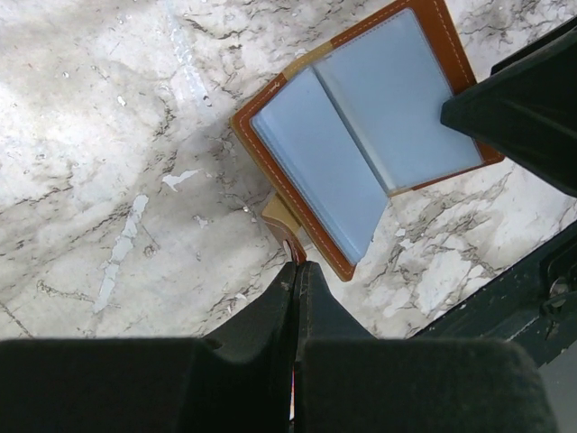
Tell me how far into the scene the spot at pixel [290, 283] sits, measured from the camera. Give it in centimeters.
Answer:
~11.7 cm.
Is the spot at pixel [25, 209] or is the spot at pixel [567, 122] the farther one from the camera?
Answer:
The spot at pixel [25, 209].
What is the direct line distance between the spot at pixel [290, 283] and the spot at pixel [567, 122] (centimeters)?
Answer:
~13.2 cm.
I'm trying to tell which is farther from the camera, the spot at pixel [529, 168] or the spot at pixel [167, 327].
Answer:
The spot at pixel [167, 327].
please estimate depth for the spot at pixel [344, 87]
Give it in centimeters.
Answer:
~19.8 cm.
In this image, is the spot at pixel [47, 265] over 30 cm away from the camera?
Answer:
No.
